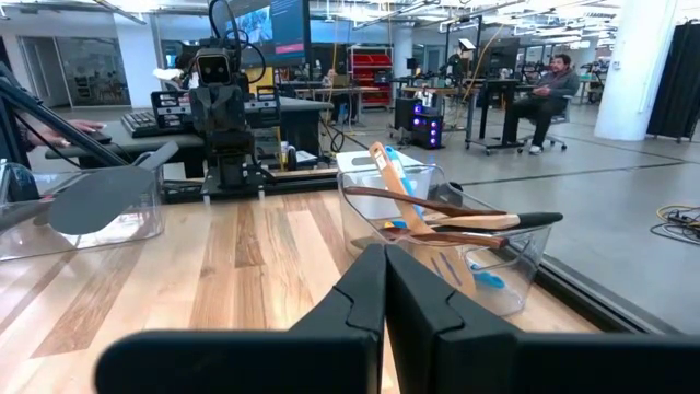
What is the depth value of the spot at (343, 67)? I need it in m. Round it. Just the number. 5.44
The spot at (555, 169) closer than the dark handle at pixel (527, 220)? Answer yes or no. no
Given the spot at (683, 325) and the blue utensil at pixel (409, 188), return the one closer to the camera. blue utensil at pixel (409, 188)
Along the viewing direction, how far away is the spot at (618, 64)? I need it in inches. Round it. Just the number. 193
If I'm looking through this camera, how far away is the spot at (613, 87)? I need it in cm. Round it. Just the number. 500
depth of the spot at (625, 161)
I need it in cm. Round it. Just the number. 445
